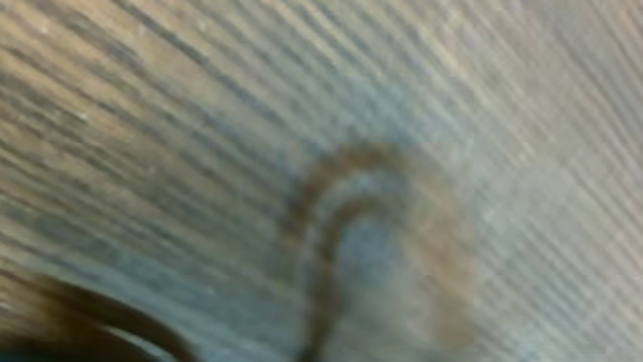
Query: Camera-to-spot at [325, 141] range? Tell me briefly.
Result: 10.6 cm from the camera.
Query: Determine whether the spot at [621, 224] is located at a distance greater than 29 cm from the camera.
Result: no
Query: Which one is farther, camera-wise: the spot at [579, 83] or the spot at [211, 112]? Answer in a sentence.
Result: That would be the spot at [579, 83].
Query: What's the distance from my viewpoint to the spot at [623, 65]? Tell me briefly.
Result: 13.6 cm, roughly.
